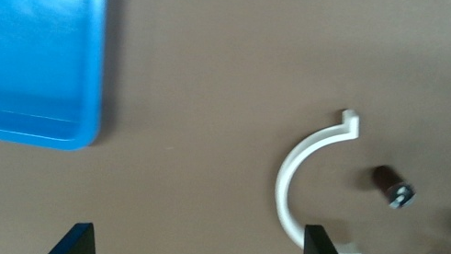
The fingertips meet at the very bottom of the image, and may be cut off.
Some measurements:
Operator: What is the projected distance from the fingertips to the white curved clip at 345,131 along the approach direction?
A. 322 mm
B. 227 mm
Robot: B. 227 mm
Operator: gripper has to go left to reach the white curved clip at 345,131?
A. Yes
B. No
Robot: B. No
